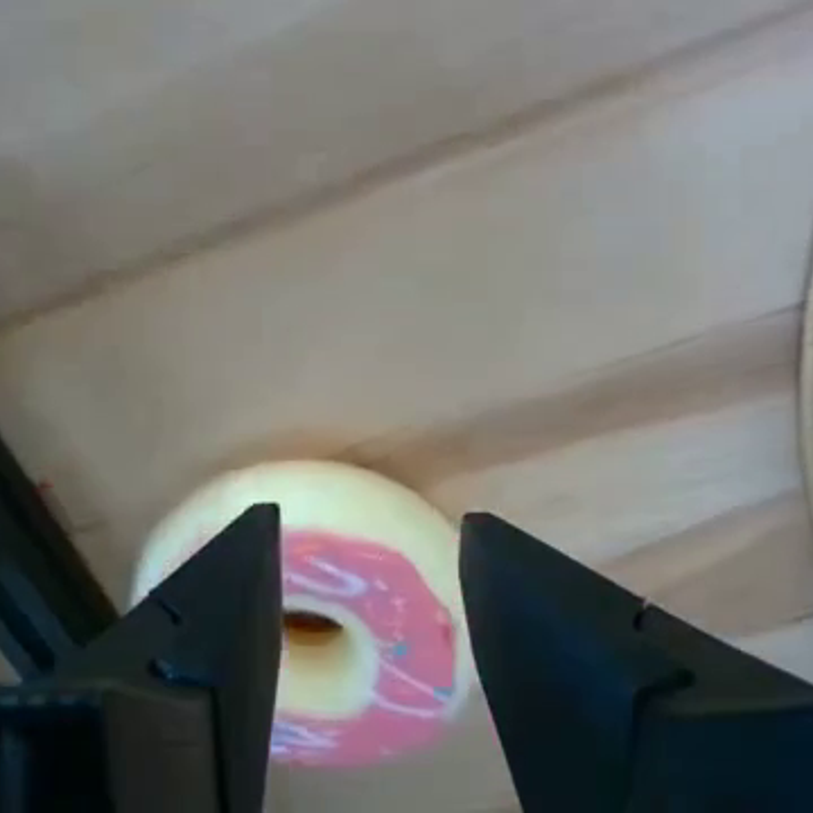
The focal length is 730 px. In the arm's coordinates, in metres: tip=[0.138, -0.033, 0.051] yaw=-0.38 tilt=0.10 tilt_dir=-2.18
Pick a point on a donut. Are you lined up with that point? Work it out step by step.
Donut: at (380, 676)
Spot straight below the gripper: (366, 386)
Gap right in the image ≈ 0.003 m
Gap up in the image ≈ -0.060 m
Image right, in the arm's axes = (cos(yaw), sin(yaw)) = (cos(-0.38), sin(-0.38)) = (0.929, -0.371)
Image up, in the arm's axes = (-sin(yaw), cos(yaw)) = (0.371, 0.929)
Move = gap right * image right + gap up * image up = 0.003 * (0.929, -0.371) + (-0.060) * (0.371, 0.929) = (-0.019, -0.057) m
Goal = tip + move = (0.138, -0.033) + (-0.019, -0.057) = (0.119, -0.090) m
Length of the move = sqrt((-0.019)^2 + (-0.057)^2) = 0.060 m
Lined up (within 0.02 m)? 0.060 >= 0.02, so no
